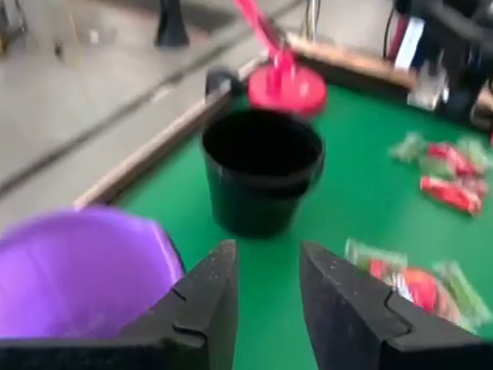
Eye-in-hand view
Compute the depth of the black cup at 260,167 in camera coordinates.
approximately 54.4 centimeters
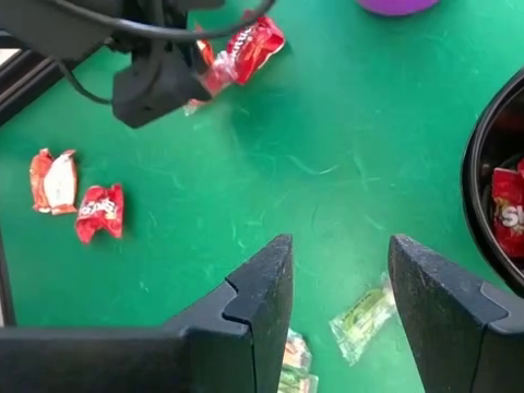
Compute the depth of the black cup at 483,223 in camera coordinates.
approximately 18.0 centimeters
